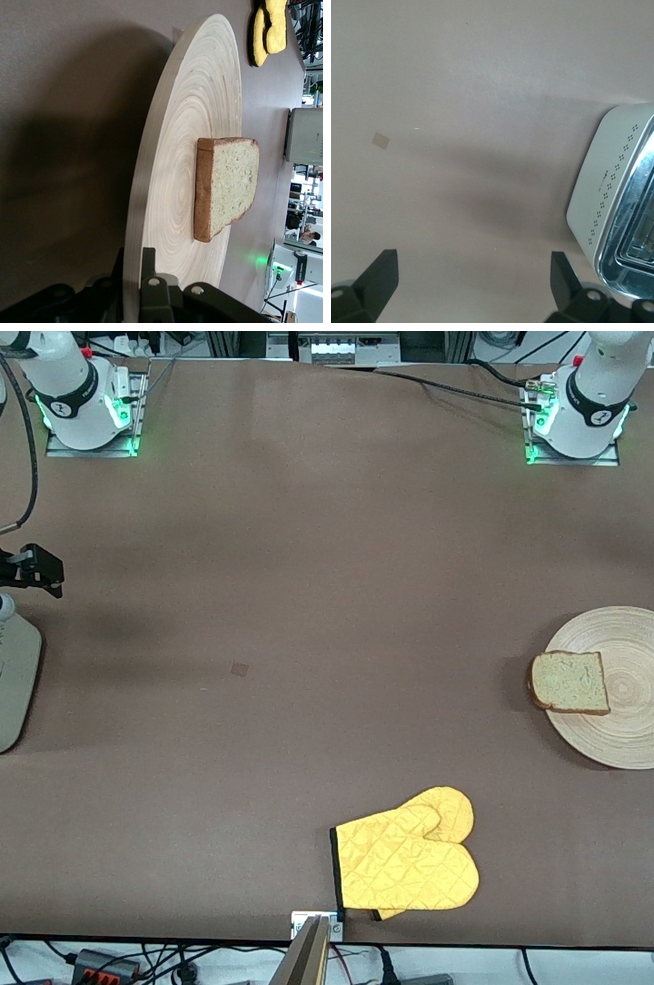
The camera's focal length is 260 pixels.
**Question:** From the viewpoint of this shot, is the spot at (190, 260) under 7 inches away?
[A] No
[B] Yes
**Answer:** A

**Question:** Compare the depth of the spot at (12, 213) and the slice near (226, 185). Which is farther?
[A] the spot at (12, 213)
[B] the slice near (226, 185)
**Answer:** B

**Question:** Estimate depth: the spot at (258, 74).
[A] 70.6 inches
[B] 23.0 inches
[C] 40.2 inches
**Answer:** B

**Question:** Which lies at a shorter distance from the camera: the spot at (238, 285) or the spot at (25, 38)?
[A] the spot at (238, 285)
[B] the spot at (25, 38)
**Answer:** B

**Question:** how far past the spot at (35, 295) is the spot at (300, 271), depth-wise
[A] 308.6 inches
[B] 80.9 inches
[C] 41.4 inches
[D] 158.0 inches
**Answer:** C

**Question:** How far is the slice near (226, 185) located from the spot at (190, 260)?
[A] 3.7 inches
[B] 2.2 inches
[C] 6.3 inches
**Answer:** A

